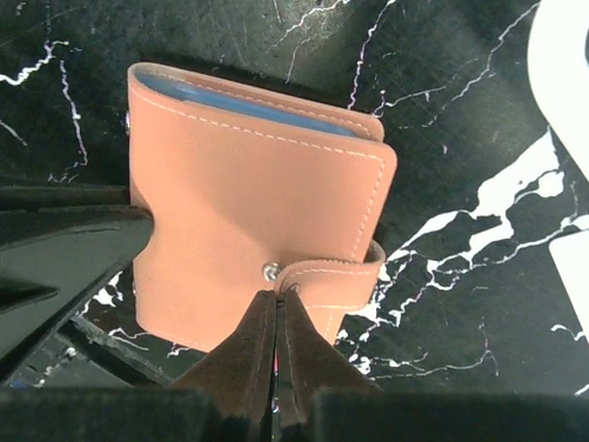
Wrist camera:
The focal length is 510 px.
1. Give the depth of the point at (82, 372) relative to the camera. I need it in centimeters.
26.7
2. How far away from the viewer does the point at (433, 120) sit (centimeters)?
14.1
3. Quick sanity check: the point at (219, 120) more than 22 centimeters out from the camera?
No
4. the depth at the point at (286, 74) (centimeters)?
14.2
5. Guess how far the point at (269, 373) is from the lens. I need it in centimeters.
9.1
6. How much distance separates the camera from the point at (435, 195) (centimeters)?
15.4
